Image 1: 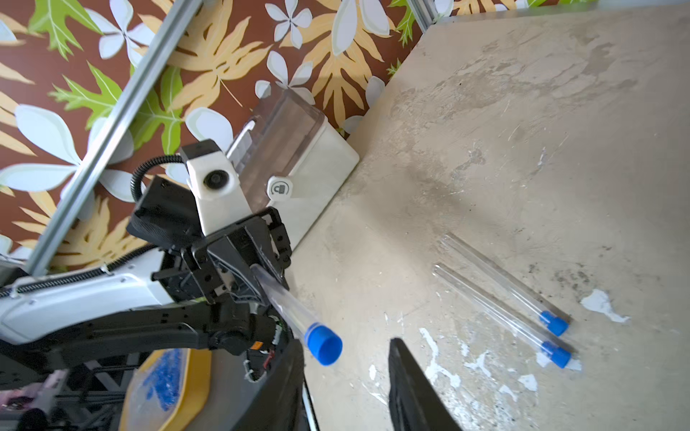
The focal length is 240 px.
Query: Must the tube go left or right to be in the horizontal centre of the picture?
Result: Left
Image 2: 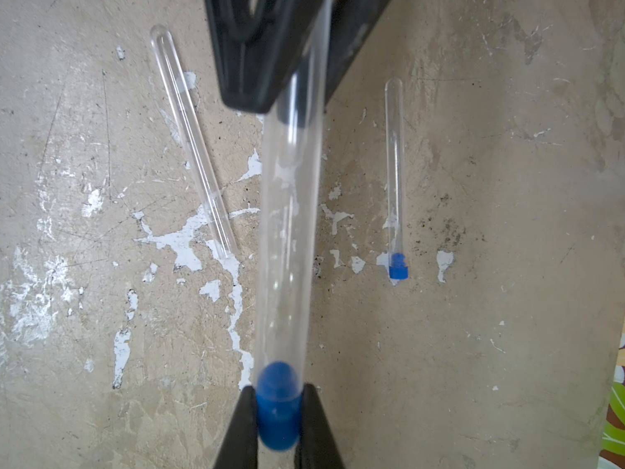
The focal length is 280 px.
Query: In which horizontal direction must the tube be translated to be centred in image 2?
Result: Right
